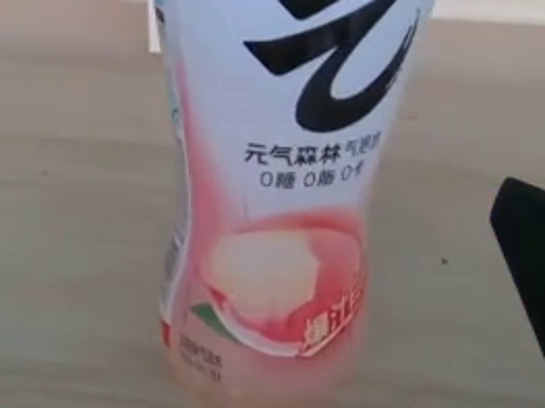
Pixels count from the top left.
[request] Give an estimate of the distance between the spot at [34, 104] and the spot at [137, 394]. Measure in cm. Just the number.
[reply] 23.1
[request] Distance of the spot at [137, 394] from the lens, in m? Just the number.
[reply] 0.233
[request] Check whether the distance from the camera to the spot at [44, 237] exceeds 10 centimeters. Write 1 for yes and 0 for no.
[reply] 1
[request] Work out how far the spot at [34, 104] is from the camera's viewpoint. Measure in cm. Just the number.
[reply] 40.0
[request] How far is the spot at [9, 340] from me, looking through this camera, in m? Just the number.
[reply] 0.248
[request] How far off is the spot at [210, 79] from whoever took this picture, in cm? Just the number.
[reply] 14.3
